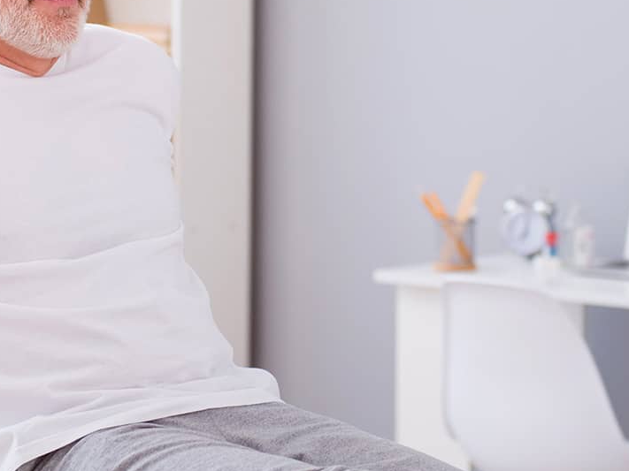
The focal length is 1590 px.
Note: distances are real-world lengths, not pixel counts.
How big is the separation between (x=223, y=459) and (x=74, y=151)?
45 centimetres

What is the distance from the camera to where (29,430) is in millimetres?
1780

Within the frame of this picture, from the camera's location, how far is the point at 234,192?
12.7ft

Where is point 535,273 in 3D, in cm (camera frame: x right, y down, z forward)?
(44, 7, 312)

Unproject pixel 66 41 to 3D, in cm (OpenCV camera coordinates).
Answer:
(-30, -24, 196)

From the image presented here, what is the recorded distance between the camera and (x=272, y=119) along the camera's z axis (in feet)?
12.9

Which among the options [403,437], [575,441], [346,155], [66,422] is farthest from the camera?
[346,155]

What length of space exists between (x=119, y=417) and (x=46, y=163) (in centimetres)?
32

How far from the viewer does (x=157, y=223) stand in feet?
6.49

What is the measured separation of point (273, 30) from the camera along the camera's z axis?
3897 millimetres

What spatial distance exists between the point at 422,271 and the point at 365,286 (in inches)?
22.7

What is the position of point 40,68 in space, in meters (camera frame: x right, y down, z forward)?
(-0.34, -0.21, 1.98)

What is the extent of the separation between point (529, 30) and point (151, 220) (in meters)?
1.67

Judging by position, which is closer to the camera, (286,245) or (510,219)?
(510,219)

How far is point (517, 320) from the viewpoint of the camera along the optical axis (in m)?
2.69

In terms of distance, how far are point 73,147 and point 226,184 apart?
1.93 meters

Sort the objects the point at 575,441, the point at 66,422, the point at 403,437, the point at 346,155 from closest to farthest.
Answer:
the point at 66,422 < the point at 575,441 < the point at 403,437 < the point at 346,155

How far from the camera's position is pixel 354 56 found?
3752 millimetres

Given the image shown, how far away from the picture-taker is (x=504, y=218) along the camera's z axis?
132 inches

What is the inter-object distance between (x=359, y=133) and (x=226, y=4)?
444 mm

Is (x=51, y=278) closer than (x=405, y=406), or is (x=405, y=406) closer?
(x=51, y=278)

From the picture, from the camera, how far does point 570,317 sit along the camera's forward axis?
2.85 m

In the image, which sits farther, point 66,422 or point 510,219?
point 510,219
